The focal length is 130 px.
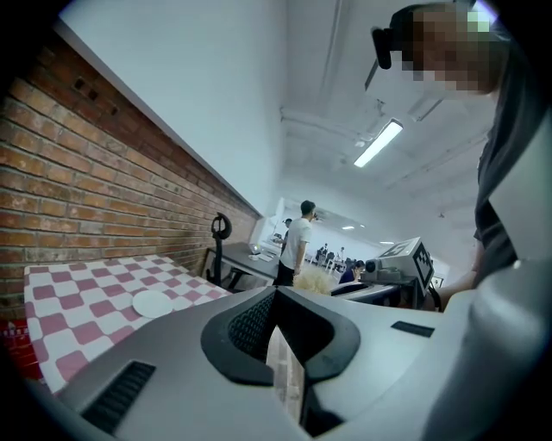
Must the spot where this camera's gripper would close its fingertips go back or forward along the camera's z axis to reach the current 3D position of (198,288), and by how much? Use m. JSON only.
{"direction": "forward", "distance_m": 0.475}

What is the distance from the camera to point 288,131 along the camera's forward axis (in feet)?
7.32

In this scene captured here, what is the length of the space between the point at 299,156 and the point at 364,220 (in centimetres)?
242.9

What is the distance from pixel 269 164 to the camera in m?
2.05

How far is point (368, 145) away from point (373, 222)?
2.38m

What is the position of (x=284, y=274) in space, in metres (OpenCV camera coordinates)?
(0.127, 0.694, 1.643)

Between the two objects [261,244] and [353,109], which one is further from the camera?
[261,244]

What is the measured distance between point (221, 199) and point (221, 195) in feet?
0.15

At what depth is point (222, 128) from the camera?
724 mm

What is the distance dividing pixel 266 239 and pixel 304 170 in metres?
2.13

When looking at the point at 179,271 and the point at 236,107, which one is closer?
the point at 179,271

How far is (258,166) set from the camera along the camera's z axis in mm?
1609

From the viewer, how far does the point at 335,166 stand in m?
2.88

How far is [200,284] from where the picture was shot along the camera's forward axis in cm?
62.3

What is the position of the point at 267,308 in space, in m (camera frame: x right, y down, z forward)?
(-0.005, 0.068, 0.091)

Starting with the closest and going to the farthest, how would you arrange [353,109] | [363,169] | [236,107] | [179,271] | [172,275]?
[172,275] < [179,271] < [236,107] < [353,109] < [363,169]

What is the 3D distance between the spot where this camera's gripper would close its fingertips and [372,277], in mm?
159

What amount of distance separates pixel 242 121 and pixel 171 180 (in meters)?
0.71

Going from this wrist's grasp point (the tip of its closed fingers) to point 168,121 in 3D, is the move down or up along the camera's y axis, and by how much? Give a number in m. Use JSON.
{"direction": "up", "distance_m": 0.474}

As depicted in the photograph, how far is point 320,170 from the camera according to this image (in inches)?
125.42

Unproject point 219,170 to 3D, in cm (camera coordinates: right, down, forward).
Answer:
(-40.4, -38.1, 88.0)

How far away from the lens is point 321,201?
3210 millimetres

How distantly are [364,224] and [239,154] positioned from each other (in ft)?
11.63

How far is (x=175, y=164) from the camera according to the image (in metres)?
0.63

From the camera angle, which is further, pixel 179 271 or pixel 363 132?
pixel 363 132

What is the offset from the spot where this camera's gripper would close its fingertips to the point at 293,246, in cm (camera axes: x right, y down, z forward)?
(24.2, 27.4, 156.4)

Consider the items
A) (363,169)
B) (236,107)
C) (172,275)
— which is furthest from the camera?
(363,169)
